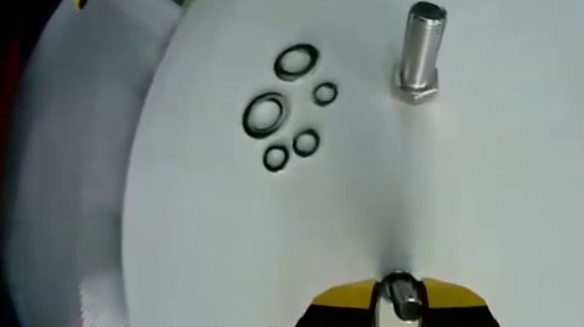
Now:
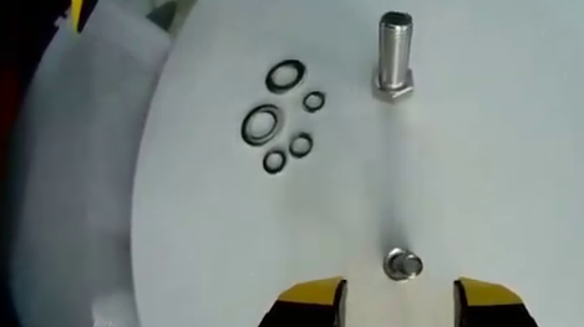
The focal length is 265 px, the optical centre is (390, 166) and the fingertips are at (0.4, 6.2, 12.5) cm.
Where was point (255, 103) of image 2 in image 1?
[261, 90]
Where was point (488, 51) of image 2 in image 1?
[519, 57]
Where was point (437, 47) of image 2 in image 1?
[466, 46]
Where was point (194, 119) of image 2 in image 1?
[195, 102]
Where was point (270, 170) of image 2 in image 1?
[271, 167]
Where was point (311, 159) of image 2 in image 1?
[317, 159]
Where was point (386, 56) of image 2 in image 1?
[412, 52]
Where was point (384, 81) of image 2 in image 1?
[405, 79]
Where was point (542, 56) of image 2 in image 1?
[572, 68]
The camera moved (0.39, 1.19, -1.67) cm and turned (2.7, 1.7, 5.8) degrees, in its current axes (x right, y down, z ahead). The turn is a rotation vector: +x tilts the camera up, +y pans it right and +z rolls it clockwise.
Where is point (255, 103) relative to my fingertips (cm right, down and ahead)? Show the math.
Match in image 1: (261, 90)
Lens distortion: significant, but it mostly cancels in the depth
With the camera's turn undone = (261, 90) rotated by (-2.7, -1.7, -5.8) degrees = (246, 116)
Parallax in y = 116 - 103 = 13 px
Pixels from centre = 116 - 166 = -50 px
Depth = (focal length * move down - pixels from centre * move ahead) / parallax = (265 * 1.19 - (-50) * (-1.67)) / 13 = (315.35 - 83.5) / 13 = 231.85 / 13 = 17.8 cm
Right of the camera: about -10.2 cm
Down from the camera: about -4.7 cm
Offset = (right, down, depth) - fingertips = (-10.2, -4.7, 17.8) - (0.4, 6.2, 12.5) = (-10.6, -10.9, 5.3) cm
If I closed now, would that point be between the fingertips? no
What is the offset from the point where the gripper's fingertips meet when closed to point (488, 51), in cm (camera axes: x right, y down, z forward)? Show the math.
Match in image 1: (519, 57)
Lens distortion: too large to triangulate
Depth by eye: about 21.6 cm
Right of the camera: about 9.1 cm
Down from the camera: about -10.6 cm
Offset = (right, down, depth) - fingertips = (9.1, -10.6, 21.6) - (0.4, 6.2, 12.5) = (8.7, -16.8, 9.1) cm
If I closed now, would that point be between the fingertips? no
